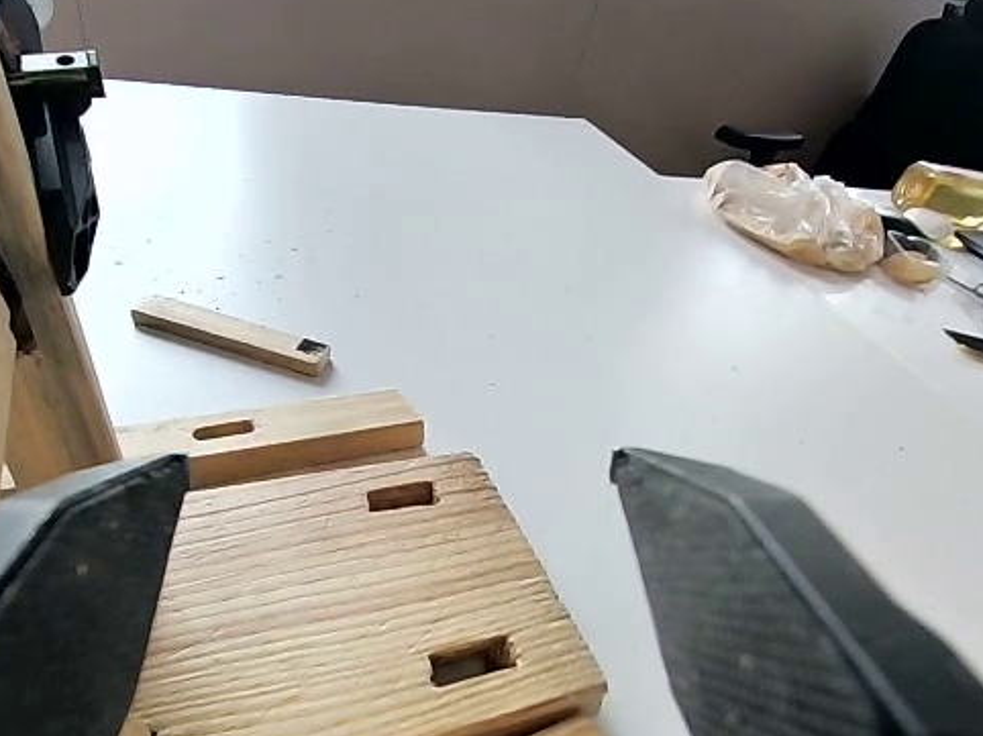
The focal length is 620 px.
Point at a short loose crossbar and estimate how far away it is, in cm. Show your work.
Position in the image: (229, 337)
Edges: (136, 307), (332, 365)
Size in the image = √((332 - 136)² + (365 - 307)²) = 204 px
Physical size ≈ 13.1 cm
Distance from the camera = focal length × physical size / size in the image = 620 × 13.1 / 204 = 39.8 cm
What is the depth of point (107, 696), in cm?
7.7
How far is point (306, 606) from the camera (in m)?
0.23
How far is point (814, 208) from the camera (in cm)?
62.3
